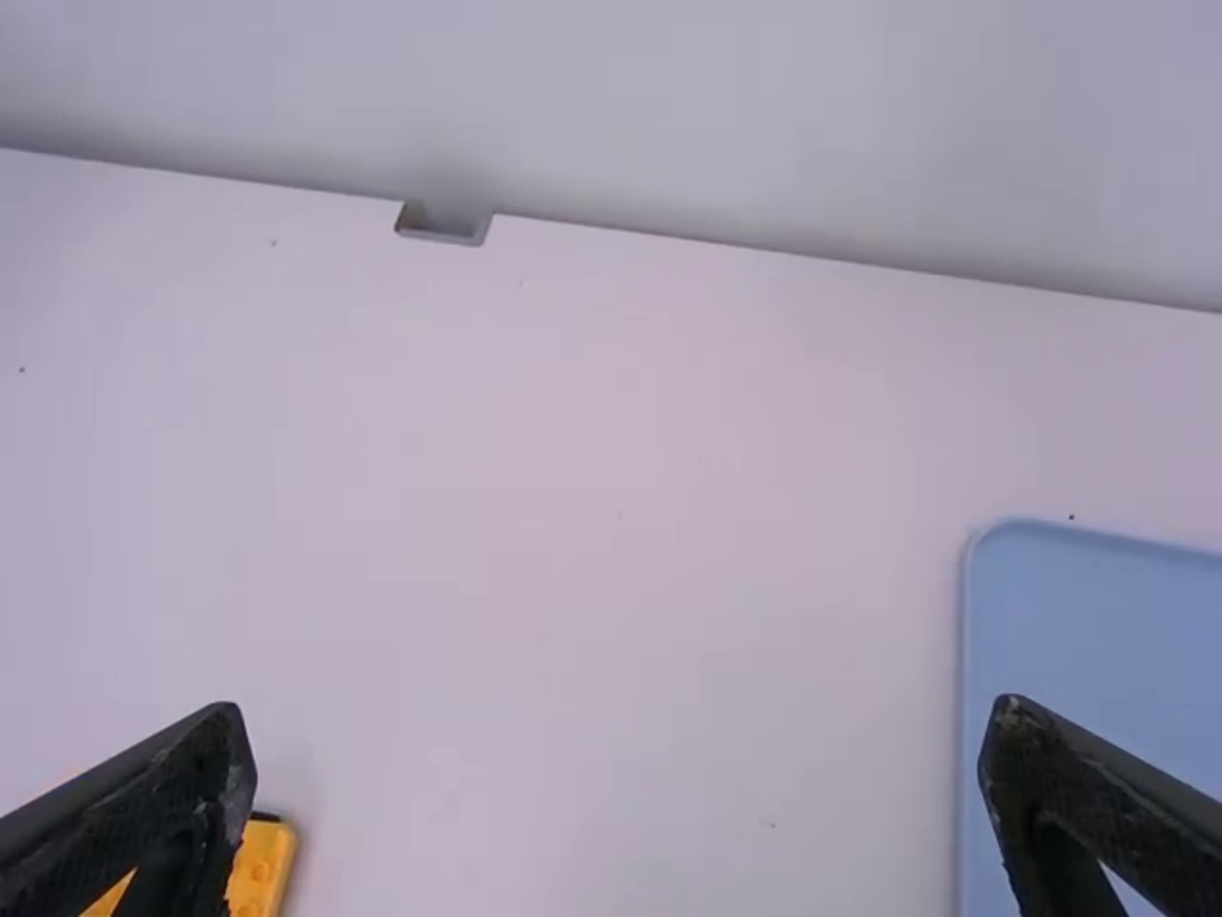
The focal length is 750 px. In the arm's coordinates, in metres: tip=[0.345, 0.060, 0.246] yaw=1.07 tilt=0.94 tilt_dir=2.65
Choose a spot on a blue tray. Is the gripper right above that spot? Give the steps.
Blue tray: pixel (1096, 625)
Going straight down, the gripper lands at: (632, 829)
Error right in the picture ≈ 0.240 m
Error up in the picture ≈ 0.091 m
Picture right, in the arm's axes = (cos(yaw), sin(yaw)) = (cos(1.07), sin(1.07)) = (0.480, 0.877)
Picture up, in the arm's axes = (-sin(yaw), cos(yaw)) = (-0.877, 0.480)
Move = error right * picture right + error up * picture up = 0.240 * (0.480, 0.877) + 0.091 * (-0.877, 0.480) = (0.035, 0.254) m
Target = tip + move = (0.345, 0.060) + (0.035, 0.254) = (0.380, 0.314) m
Distance to move = sqrt(0.035^2 + 0.254^2) = 0.256 m
Lined up (within 0.02 m)? 0.256 >= 0.02, so no
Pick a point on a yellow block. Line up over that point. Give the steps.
Yellow block: pixel (270, 841)
Going straight down, the gripper lands at: (632, 829)
Error right in the picture ≈ -0.160 m
Error up in the picture ≈ -0.005 m
Picture right, in the arm's axes = (cos(yaw), sin(yaw)) = (cos(1.07), sin(1.07)) = (0.480, 0.877)
Picture up, in the arm's axes = (-sin(yaw), cos(yaw)) = (-0.877, 0.480)
Move = error right * picture right + error up * picture up = -0.160 * (0.480, 0.877) + (-0.005) * (-0.877, 0.480) = (-0.072, -0.143) m
Target = tip + move = (0.345, 0.060) + (-0.072, -0.143) = (0.273, -0.083) m
Distance to move = sqrt((-0.072)^2 + (-0.143)^2) = 0.160 m
Already lined up (within 0.02 m)? 0.160 >= 0.02, so no
